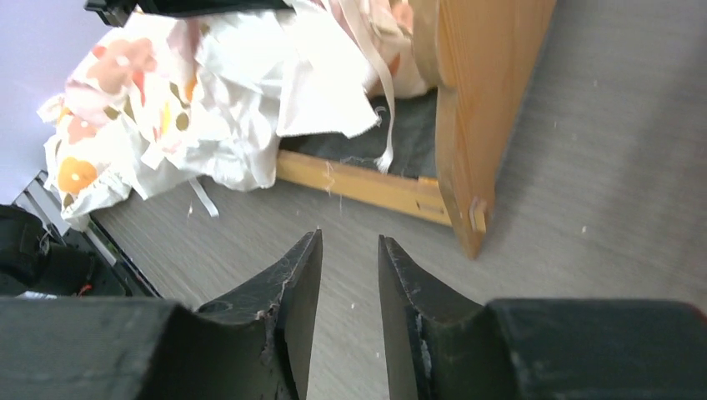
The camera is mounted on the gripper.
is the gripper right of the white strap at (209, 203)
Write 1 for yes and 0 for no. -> 1
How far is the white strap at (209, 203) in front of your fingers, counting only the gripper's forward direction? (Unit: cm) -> 21.2 centimetres
